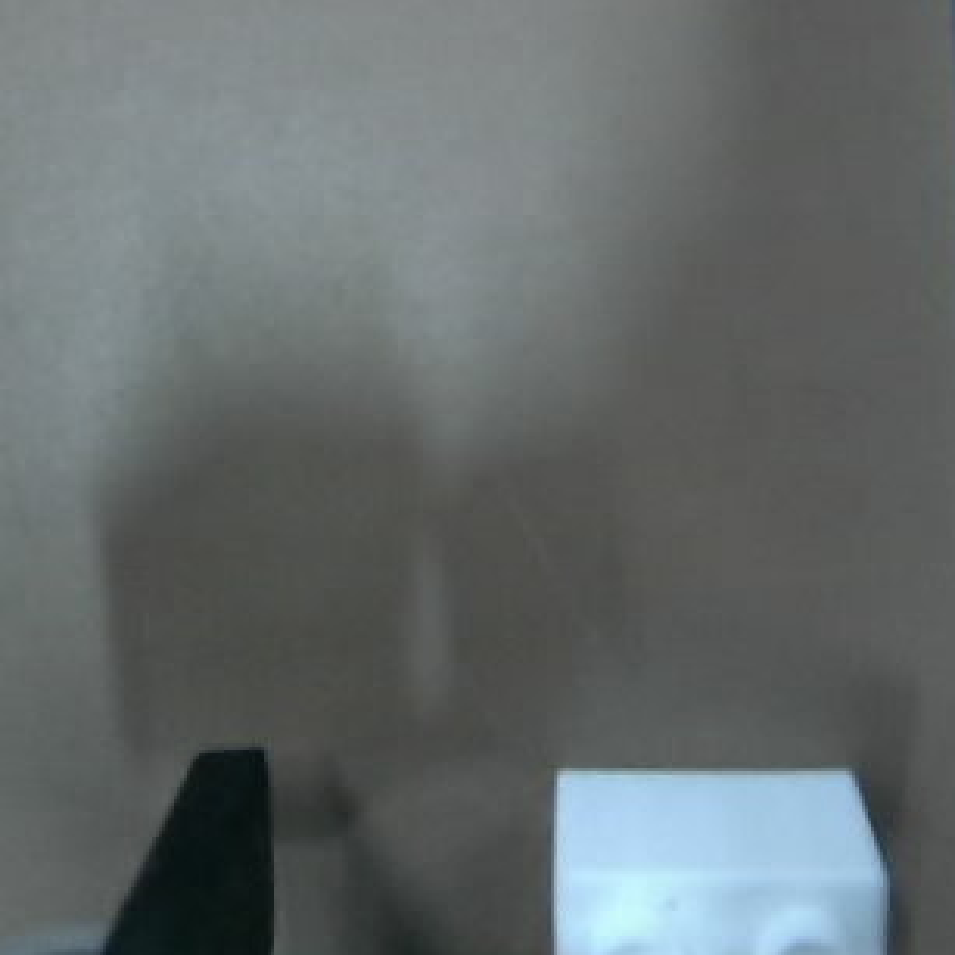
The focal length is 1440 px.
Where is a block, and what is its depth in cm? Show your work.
Pixel: (713, 888)
Opposite edges: (555, 891), (885, 891)
Apparent span = 885 - 555 = 330 px
Actual span ≈ 3.3 cm
Depth = focal length · actual span / apparent span = 1440 · 3.3 / 330 = 14.4 cm
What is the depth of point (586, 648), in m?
0.161
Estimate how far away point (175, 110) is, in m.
0.149
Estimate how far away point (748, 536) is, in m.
0.158
